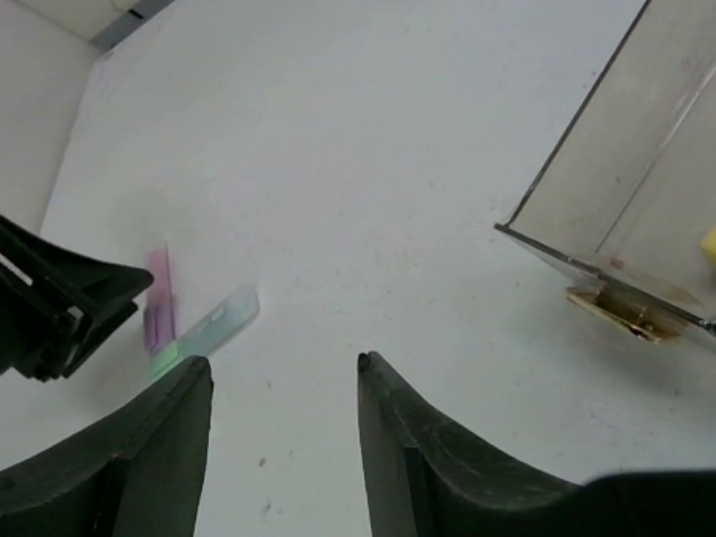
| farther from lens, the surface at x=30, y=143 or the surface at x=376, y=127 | The surface at x=30, y=143 |
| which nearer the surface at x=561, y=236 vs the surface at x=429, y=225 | The surface at x=561, y=236 |
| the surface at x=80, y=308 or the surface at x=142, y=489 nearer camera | The surface at x=142, y=489 |
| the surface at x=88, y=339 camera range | 436 millimeters |
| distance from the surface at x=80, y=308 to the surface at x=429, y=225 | 225 millimeters |
